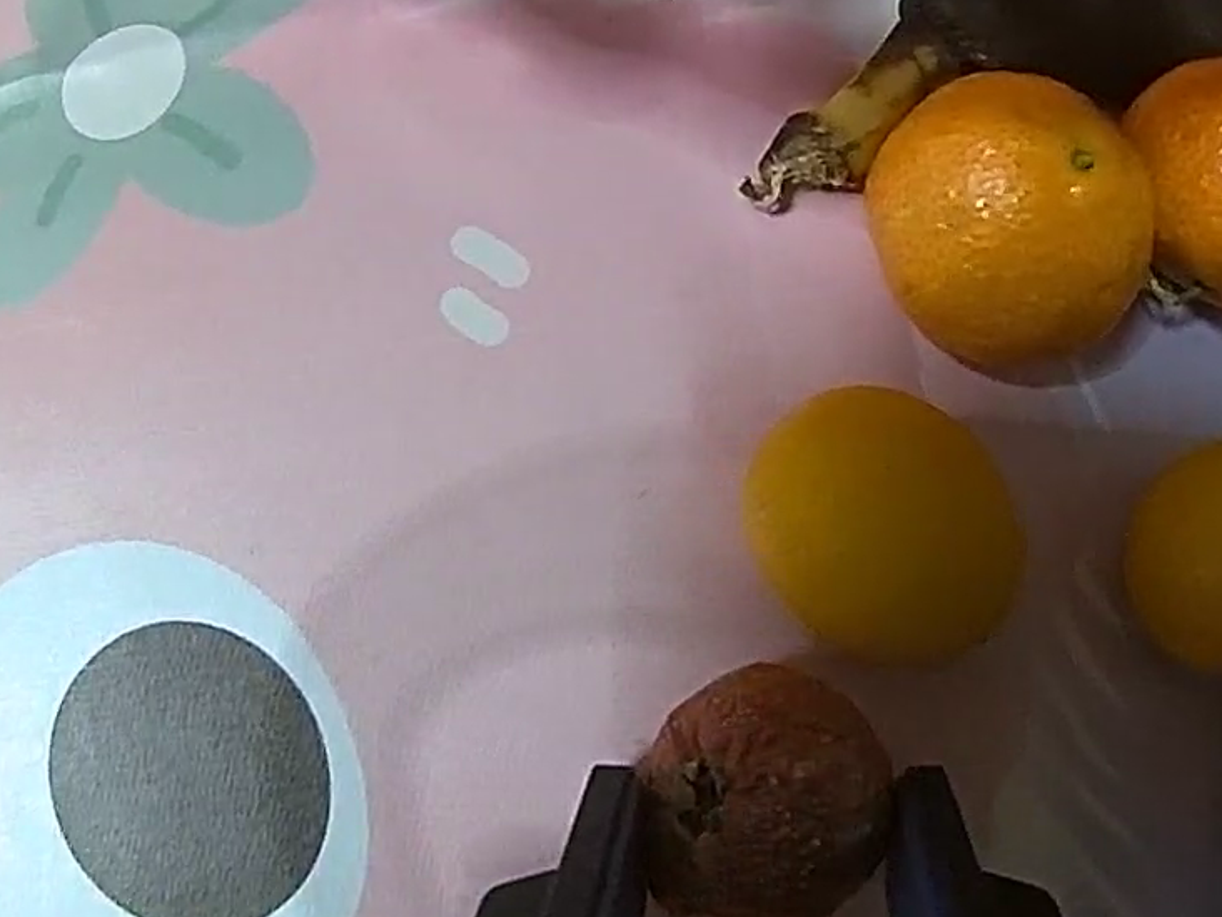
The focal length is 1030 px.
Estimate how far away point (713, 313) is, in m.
0.143
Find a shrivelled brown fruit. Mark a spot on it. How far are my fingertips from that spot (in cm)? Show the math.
Where the fingertips would meet: at (746, 809), depth ~ 13.1 cm
Shrivelled brown fruit: at (767, 830), depth ~ 11.0 cm
Forward = object depth - fingertip depth = 11.0 - 13.1 = -2.1 cm
Right of the fingertips ~ 0.2 cm
Down from the fingertips ~ -0.3 cm
Total distance = sqrt(forward**2 + right**2 + down**2) = sqrt((-2.1)**2 + 0.2**2 + (-0.3)**2) = 2.1 cm
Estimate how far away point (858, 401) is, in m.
0.122
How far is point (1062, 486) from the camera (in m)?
0.153
